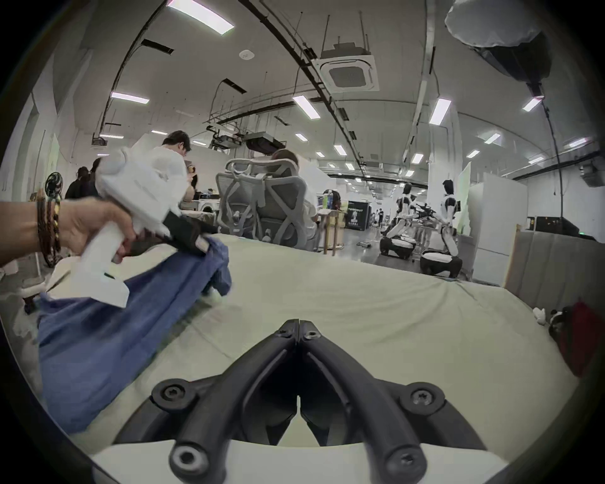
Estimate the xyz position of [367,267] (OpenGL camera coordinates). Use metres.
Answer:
(0.318, -0.124, -0.841)

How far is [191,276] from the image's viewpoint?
0.29 m

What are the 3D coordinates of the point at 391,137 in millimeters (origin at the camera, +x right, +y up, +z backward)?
(3668, 4305, -6017)

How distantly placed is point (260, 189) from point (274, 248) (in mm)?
361

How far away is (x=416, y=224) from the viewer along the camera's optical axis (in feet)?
10.31

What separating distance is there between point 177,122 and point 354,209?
8611mm

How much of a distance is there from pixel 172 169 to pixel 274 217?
2.496 feet

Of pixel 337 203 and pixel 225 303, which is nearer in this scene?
pixel 225 303

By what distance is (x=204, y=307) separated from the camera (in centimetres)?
36.6

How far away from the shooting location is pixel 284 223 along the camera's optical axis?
119.1cm

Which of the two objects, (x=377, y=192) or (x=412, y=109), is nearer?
(x=412, y=109)

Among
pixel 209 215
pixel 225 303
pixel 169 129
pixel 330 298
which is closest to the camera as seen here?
pixel 225 303

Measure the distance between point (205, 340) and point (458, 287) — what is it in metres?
0.97

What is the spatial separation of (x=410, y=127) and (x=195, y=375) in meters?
7.83

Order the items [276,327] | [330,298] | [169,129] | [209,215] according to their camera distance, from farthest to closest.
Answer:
1. [169,129]
2. [209,215]
3. [330,298]
4. [276,327]

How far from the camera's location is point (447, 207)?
2064mm

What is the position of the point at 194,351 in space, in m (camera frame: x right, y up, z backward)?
(-0.181, -0.183, -0.229)

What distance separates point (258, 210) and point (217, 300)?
0.90 m

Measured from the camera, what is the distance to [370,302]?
1.591 ft

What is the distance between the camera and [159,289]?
9.24 inches

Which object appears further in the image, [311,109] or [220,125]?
[220,125]

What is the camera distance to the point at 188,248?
0.976 feet

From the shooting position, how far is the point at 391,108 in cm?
466.0
